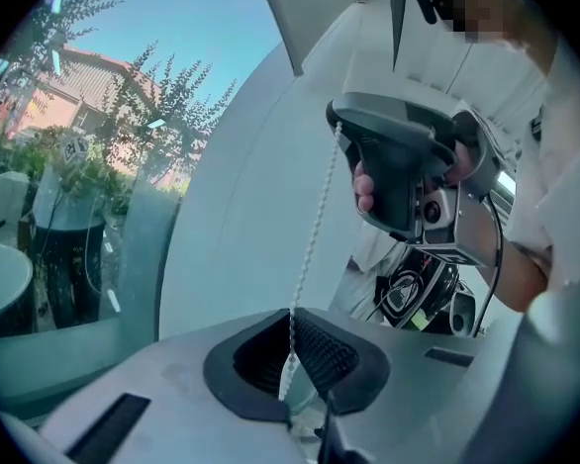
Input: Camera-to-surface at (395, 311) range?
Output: 18.6 inches
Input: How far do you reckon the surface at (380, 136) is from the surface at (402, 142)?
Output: 0.7 inches
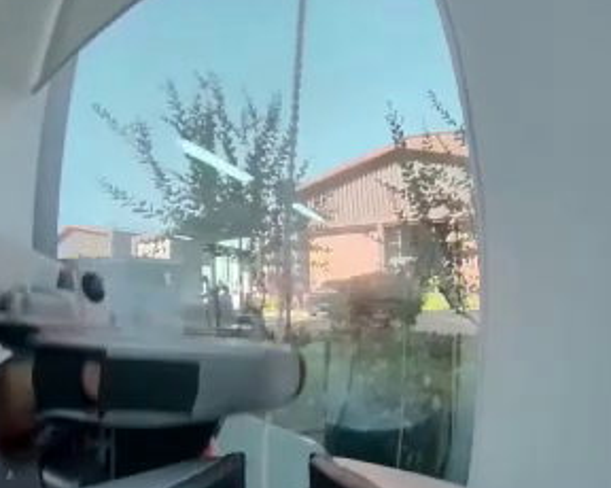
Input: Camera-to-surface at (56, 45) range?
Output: 21.1 inches
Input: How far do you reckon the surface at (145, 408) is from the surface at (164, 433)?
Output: 2.0 inches
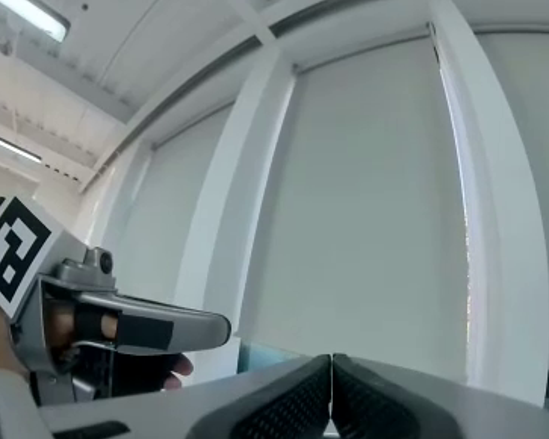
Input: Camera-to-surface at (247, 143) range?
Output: 37.4 inches
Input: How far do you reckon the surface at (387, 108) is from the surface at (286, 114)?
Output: 20.3 inches
